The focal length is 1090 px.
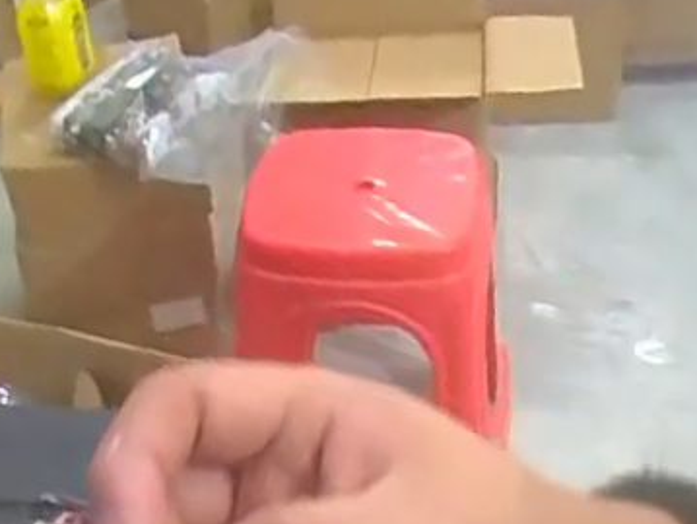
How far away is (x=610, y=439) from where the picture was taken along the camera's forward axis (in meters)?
1.502

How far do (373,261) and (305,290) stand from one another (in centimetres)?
9.9

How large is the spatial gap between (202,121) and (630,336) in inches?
27.42

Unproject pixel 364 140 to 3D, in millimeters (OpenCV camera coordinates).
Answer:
(17, -141, 1287)

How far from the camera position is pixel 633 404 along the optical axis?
1551 millimetres

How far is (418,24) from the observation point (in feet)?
6.895

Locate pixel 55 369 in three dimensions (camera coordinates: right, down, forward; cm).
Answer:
(-28.7, 10.5, 104.6)

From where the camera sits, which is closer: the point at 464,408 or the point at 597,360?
the point at 464,408

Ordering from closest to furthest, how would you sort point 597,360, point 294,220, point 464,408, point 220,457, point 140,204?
point 220,457 → point 294,220 → point 464,408 → point 140,204 → point 597,360

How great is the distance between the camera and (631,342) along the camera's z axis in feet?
5.283

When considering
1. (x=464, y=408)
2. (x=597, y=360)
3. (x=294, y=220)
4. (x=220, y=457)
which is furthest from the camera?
(x=597, y=360)

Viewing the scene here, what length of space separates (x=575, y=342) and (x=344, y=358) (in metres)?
0.339

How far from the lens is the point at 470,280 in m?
1.134

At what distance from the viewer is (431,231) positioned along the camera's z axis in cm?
116.1

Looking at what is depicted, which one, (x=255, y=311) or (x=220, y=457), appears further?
(x=255, y=311)

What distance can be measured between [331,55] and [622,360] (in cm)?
60.4

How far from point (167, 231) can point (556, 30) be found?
2.064 ft

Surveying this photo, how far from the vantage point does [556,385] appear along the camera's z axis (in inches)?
60.47

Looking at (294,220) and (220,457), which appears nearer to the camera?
(220,457)

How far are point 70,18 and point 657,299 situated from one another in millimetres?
938

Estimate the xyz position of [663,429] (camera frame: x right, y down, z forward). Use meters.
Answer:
(0.436, 0.235, 1.526)

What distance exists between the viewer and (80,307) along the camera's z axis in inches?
61.04

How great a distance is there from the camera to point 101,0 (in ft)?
8.160
